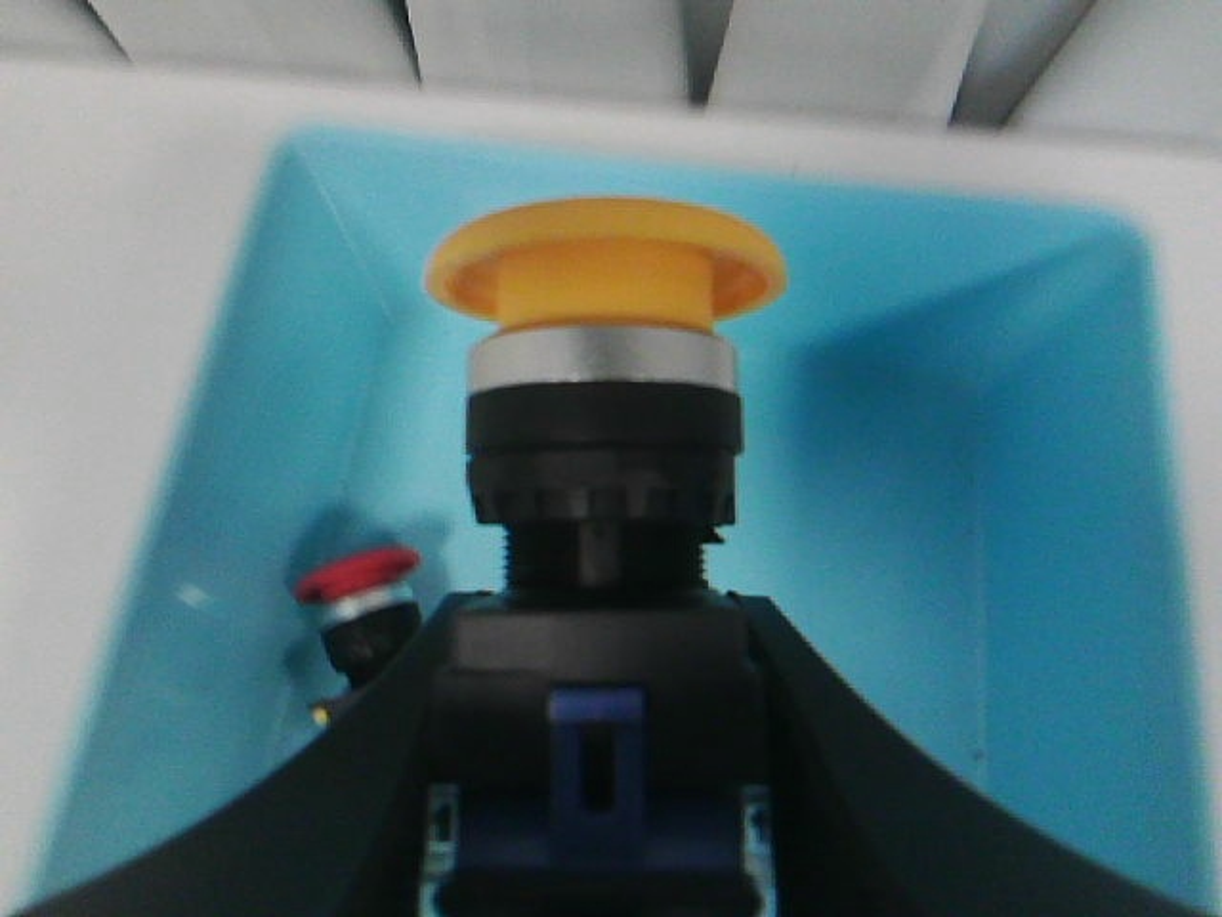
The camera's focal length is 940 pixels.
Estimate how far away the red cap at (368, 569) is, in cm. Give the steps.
Actual size ≈ 3.8 cm
Edges: (294, 593), (418, 554)
Size in pixels = √((418 - 294)² + (593 - 554)²) = 130 px
Distance = focal length · actual size / size in pixels = 940 · 3.8 / 130 = 27.5 cm
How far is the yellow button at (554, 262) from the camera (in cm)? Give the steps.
Actual size ≈ 4.0 cm
Edges: (430, 261), (783, 264)
Size in pixels = √((783 - 430)² + (264 - 261)²) = 353 px
Distance = focal length · actual size / size in pixels = 940 · 4.0 / 353 = 10.7 cm
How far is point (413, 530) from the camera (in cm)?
32.0
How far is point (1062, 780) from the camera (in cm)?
25.3
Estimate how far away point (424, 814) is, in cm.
6.8
